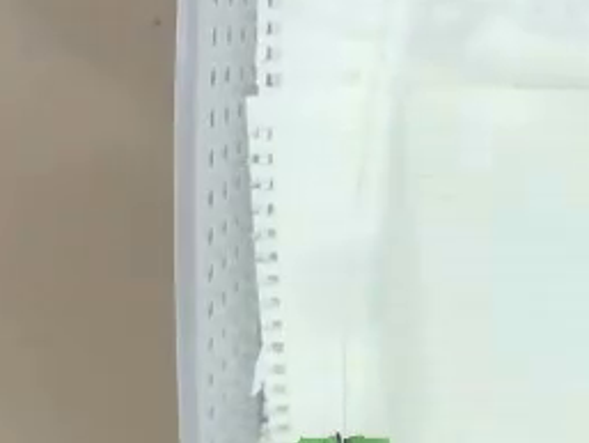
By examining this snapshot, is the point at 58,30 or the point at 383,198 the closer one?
the point at 383,198

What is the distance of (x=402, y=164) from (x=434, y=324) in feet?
0.188

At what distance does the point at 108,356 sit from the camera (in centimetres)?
34.4

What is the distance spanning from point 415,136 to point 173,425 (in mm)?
163

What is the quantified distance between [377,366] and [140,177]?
116 millimetres

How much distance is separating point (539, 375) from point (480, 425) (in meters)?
0.029

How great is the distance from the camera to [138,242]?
0.328m

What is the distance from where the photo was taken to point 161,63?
30.8 centimetres

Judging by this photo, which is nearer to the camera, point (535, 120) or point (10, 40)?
point (535, 120)

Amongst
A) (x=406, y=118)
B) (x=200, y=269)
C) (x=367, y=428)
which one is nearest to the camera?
(x=200, y=269)

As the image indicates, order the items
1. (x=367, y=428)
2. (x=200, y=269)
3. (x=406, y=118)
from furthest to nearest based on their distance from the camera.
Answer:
(x=367, y=428), (x=406, y=118), (x=200, y=269)

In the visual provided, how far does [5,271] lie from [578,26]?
9.74 inches

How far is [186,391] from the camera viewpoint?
0.256 meters

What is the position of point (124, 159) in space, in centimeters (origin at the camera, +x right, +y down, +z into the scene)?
(-6.6, -2.4, 32.1)

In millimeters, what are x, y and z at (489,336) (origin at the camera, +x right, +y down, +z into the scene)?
(67, 40, 283)

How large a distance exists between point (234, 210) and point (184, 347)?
50 mm

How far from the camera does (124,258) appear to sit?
1.086 ft

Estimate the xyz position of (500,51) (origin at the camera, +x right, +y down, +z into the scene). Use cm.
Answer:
(6.6, -5.7, 26.5)

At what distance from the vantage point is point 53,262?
33.9 centimetres

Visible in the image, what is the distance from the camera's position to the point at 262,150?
274 mm

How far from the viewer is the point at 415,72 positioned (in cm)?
27.0

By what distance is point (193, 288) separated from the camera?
0.805 feet

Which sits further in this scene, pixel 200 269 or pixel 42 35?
pixel 42 35
